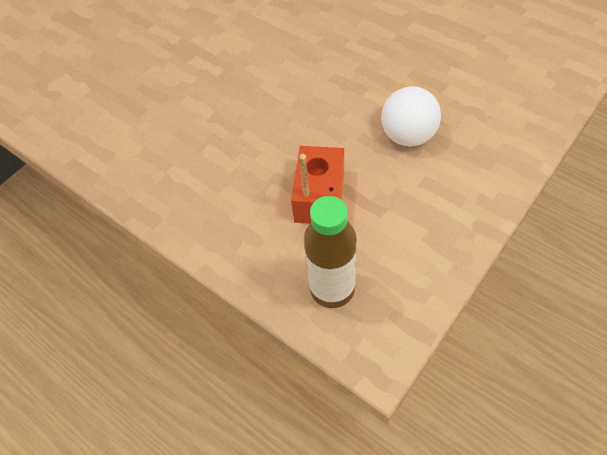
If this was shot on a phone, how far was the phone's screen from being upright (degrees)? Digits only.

58

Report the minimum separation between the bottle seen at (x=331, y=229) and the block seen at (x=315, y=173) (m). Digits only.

0.05

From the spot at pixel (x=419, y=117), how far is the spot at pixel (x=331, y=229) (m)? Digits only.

0.23

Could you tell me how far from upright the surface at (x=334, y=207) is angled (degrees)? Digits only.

90

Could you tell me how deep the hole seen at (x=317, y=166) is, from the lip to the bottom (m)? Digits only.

0.02

